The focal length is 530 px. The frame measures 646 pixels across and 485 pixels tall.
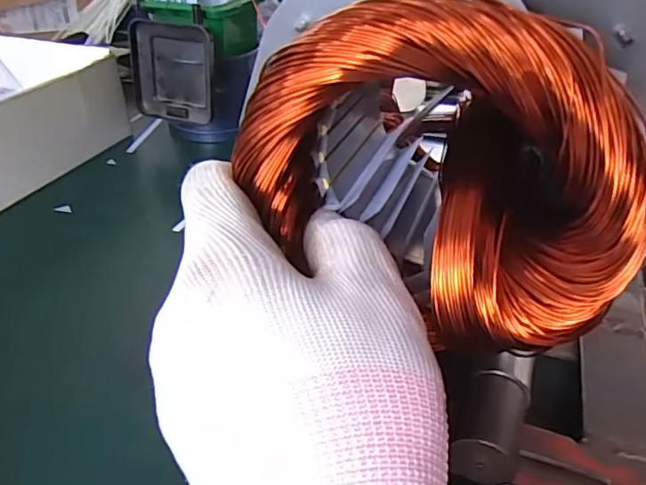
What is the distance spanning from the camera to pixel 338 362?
0.425 ft

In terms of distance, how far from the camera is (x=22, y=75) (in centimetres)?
53.0

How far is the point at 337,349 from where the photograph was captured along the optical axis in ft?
0.432

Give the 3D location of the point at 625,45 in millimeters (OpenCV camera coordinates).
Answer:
(82, -53, 147)

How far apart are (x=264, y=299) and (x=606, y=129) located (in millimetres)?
92

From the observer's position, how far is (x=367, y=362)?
132 mm

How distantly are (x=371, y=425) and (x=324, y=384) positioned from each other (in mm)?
14

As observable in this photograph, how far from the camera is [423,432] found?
0.425 feet

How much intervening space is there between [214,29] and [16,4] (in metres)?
0.394

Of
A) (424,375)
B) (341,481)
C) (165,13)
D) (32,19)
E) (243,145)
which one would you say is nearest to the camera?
(341,481)

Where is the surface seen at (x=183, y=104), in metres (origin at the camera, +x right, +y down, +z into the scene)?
(-0.124, -0.123, 0.470)

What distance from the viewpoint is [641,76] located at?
0.150 m

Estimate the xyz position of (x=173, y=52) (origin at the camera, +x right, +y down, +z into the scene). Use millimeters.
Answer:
(-129, -164, 455)

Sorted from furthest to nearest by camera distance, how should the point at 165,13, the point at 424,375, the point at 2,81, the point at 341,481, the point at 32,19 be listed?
the point at 32,19 > the point at 2,81 > the point at 165,13 > the point at 424,375 > the point at 341,481

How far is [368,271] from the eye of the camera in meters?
0.154

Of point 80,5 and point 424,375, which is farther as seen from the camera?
point 80,5

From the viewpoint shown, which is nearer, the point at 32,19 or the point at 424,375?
the point at 424,375

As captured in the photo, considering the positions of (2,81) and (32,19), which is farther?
(32,19)

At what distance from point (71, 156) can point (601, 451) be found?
43.1 cm

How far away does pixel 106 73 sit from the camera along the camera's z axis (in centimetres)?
47.0

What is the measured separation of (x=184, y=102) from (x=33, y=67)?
0.180 metres

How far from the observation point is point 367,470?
119mm

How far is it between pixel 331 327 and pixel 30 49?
0.520m
